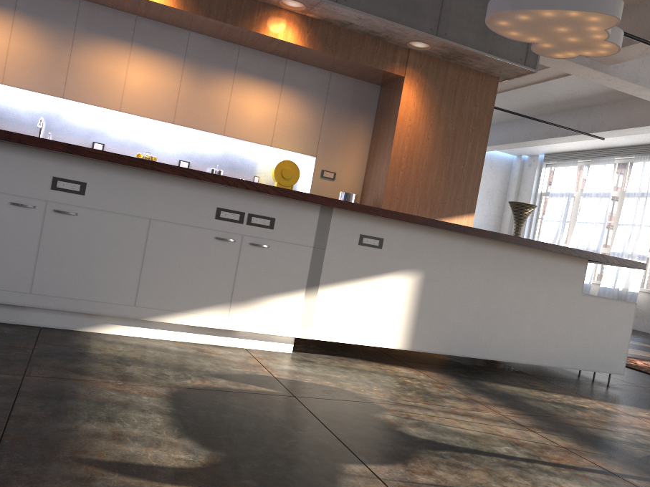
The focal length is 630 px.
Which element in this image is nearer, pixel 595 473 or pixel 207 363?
pixel 595 473

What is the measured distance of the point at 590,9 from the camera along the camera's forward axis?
449 centimetres

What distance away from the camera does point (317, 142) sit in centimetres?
656

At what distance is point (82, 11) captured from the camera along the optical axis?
5715 millimetres

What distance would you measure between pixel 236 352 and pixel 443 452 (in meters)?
1.54

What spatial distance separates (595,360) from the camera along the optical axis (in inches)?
182

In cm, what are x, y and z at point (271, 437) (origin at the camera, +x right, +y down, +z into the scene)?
(-19, 68, 223)

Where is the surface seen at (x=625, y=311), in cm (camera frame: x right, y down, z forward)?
(225, 51, 469)

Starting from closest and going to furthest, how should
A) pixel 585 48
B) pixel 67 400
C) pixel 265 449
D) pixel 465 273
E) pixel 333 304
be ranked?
pixel 265 449 → pixel 67 400 → pixel 333 304 → pixel 465 273 → pixel 585 48

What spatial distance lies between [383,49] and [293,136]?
124 centimetres

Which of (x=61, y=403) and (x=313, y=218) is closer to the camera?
(x=61, y=403)

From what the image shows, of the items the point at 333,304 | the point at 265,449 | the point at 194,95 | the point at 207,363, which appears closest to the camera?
the point at 265,449

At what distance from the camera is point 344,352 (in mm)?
4229

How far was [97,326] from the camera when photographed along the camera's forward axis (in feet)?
11.4

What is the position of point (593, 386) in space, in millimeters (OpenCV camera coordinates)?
(1979, 1055, 4631)

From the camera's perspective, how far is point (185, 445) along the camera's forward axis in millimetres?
2001

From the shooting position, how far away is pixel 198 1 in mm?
5528

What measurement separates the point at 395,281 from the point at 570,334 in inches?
58.3

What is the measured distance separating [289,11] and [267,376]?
3851mm

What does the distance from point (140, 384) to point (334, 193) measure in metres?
4.29

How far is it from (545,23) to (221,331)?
11.1 ft

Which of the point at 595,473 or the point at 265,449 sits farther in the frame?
the point at 595,473

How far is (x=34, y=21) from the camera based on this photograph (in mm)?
5593
